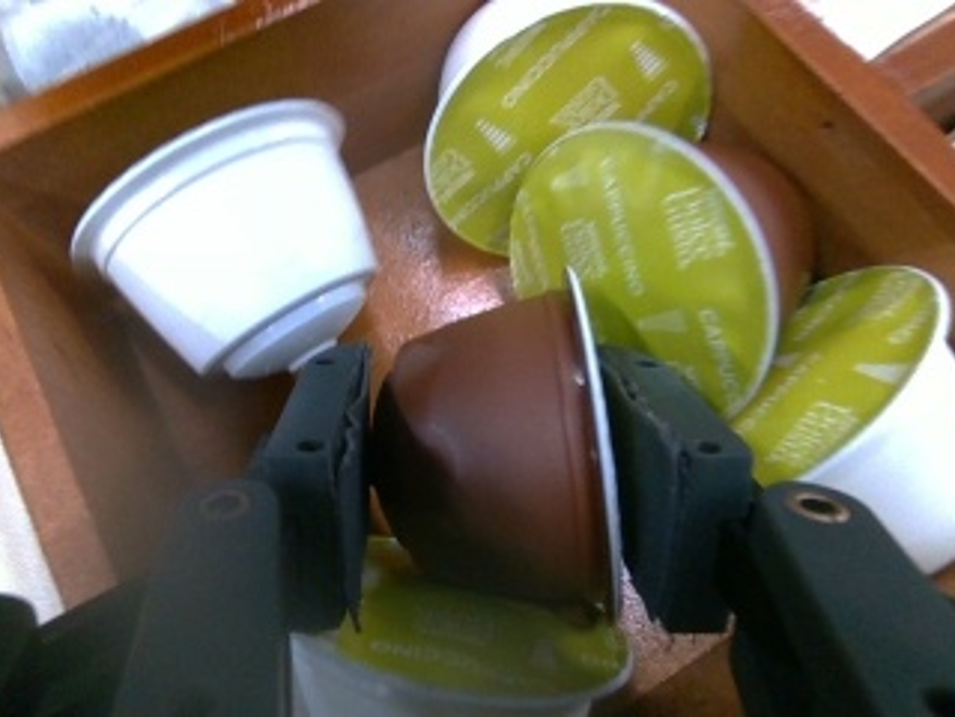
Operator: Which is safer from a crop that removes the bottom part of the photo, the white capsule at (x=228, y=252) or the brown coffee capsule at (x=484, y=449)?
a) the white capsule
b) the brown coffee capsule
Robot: a)
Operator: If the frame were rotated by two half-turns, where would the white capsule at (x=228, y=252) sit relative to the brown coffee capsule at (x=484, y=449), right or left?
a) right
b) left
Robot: b)
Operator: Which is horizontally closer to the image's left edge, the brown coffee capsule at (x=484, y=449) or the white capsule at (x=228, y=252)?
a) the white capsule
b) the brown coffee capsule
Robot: a)
